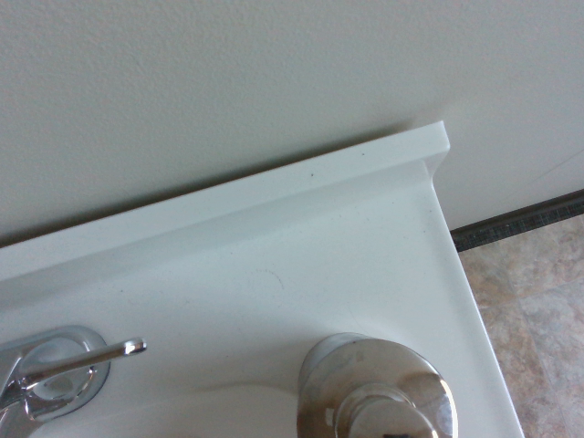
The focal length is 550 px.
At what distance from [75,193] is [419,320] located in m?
0.219

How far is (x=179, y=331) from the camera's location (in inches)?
13.80

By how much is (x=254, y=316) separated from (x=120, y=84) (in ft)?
0.641

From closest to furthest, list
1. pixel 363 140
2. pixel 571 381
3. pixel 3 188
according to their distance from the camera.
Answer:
pixel 3 188 < pixel 363 140 < pixel 571 381

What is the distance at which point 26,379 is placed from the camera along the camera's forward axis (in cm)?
28.7

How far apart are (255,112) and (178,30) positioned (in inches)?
3.15

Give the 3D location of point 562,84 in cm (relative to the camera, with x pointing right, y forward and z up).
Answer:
(16.9, 35.1, 8.1)

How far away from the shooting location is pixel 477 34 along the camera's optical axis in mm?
244

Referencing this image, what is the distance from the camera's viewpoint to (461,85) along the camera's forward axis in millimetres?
299

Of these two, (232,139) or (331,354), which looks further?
(232,139)

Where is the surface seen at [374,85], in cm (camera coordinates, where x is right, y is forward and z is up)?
(3.9, 26.3, 6.1)

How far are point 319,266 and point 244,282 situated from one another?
5.0 cm

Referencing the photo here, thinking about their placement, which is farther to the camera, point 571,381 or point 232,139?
point 571,381

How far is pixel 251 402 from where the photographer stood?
34.4 cm

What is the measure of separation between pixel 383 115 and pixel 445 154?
45 millimetres

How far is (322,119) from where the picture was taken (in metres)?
0.285

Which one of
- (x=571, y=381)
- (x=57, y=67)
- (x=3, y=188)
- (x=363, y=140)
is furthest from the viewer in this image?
(x=571, y=381)

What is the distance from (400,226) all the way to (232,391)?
15.0 cm

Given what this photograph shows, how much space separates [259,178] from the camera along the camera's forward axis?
0.309 m

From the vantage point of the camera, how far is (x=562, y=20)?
0.258 metres

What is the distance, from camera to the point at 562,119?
449 mm

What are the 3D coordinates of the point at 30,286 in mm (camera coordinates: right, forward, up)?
(-156, 332, -43)
